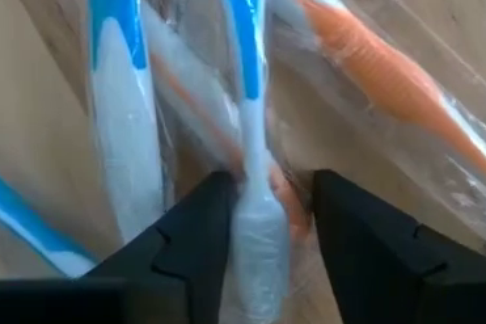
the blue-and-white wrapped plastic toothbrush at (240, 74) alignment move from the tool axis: Left by 0.010 m / up by 0.031 m
